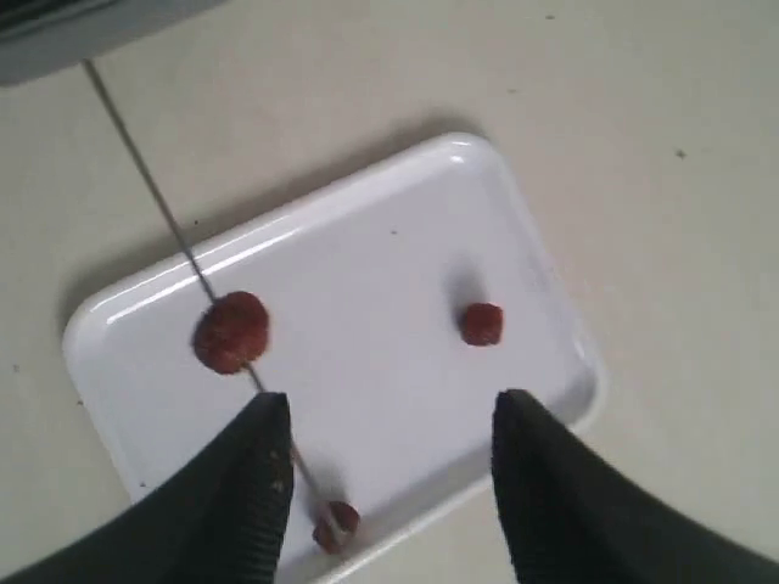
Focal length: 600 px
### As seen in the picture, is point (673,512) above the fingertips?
no

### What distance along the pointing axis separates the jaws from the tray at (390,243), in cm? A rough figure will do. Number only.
23

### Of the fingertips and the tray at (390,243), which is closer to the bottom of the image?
the fingertips

